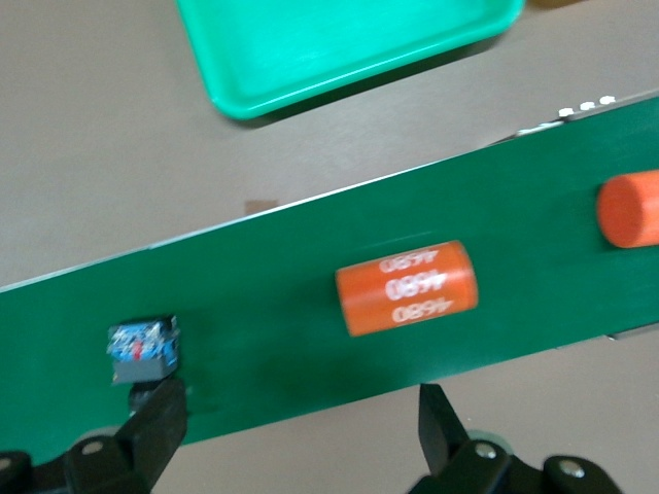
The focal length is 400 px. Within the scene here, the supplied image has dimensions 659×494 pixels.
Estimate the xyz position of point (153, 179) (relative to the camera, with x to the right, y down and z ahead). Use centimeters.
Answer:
(-15.5, -6.0, 34.5)

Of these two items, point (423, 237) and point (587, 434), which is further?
point (587, 434)

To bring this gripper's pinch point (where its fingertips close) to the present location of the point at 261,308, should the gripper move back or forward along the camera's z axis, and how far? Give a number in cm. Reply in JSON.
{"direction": "forward", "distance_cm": 11.8}

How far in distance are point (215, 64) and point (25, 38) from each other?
0.561 feet

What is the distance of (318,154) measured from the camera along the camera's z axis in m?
0.337

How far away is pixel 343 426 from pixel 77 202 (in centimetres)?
31.2

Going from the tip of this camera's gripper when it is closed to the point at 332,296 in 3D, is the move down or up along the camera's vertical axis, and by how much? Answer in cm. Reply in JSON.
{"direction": "up", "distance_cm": 2.6}

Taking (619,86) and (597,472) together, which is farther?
(619,86)

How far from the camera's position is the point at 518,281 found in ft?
0.902

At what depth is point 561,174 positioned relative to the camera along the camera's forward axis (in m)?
0.266

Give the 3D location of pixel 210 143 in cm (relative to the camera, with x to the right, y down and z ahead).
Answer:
(-10.4, -9.0, 33.9)

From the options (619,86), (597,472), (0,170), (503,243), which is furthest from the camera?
(0,170)

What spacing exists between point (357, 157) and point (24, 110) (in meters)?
0.291

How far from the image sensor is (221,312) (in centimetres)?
28.3

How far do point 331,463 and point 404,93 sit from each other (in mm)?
337

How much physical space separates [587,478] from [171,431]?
12.3 cm

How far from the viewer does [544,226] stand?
271mm

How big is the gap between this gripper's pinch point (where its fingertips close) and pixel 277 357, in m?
0.126

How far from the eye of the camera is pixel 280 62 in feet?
1.078

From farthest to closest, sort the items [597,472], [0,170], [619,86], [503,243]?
[0,170] > [619,86] > [503,243] > [597,472]

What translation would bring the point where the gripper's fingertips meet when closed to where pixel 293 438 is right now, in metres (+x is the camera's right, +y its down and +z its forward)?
(-0.024, 0.116, 0.202)

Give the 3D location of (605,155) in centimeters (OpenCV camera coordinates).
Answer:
(18.4, -6.2, 26.5)

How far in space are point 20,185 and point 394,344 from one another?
35.0 cm

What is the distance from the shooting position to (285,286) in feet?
0.918

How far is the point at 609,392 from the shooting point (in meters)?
0.351

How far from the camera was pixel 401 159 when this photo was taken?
1.101ft

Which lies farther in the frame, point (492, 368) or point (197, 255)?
point (492, 368)
